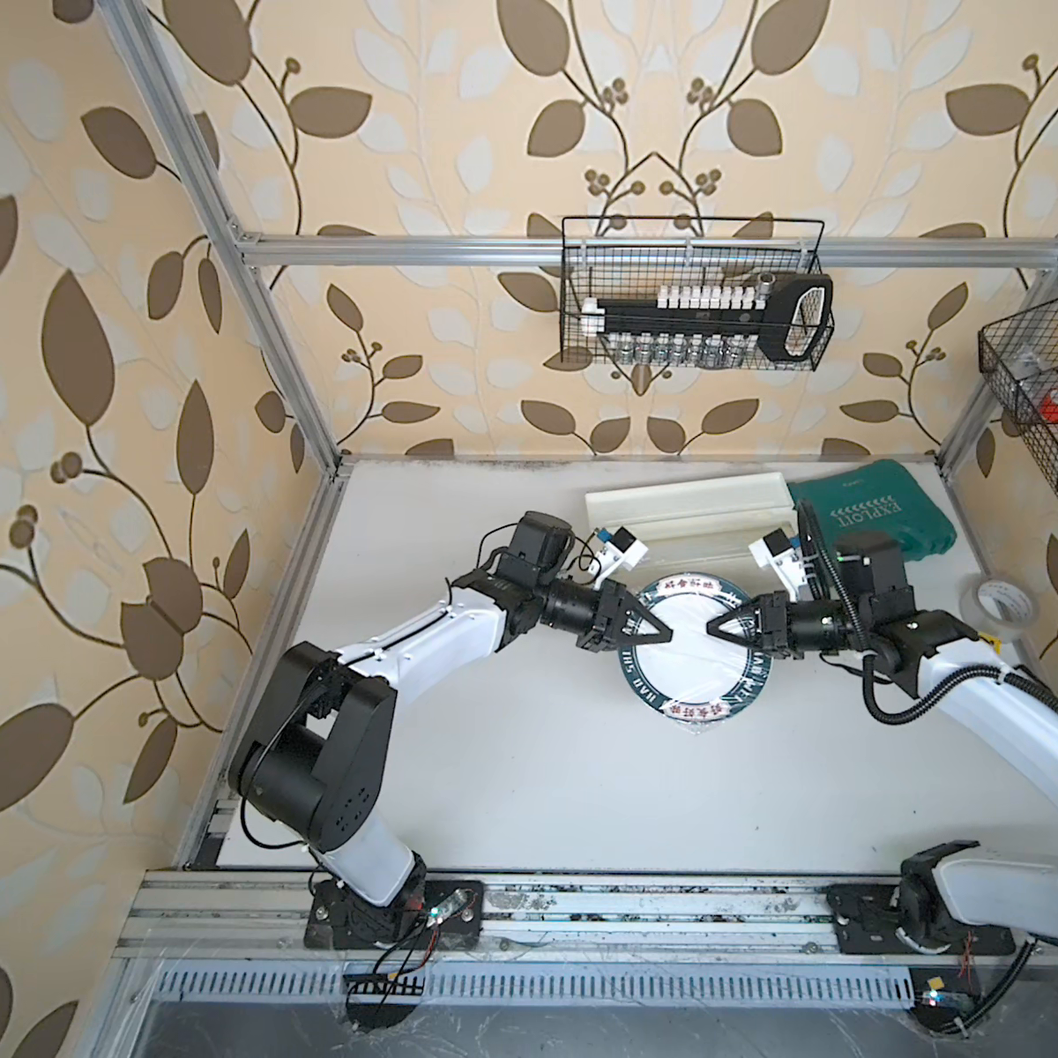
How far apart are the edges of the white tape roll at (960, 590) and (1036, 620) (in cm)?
11.8
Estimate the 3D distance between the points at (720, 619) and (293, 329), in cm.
82.8
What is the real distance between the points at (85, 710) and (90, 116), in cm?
63.4
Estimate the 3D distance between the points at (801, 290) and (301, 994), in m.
1.011
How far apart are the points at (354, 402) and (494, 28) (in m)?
0.635
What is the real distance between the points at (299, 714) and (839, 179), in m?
0.908
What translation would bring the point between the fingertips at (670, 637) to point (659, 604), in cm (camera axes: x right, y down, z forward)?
-1.3, -3.9, 1.1
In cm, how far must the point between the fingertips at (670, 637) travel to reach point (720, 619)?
6.4
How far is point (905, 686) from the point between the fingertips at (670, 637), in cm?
26.3
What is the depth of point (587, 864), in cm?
79.6
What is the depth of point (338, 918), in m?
0.748
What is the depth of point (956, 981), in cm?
72.1
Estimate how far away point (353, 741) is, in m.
0.458
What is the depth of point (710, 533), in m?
1.041
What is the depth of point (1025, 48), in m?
0.760
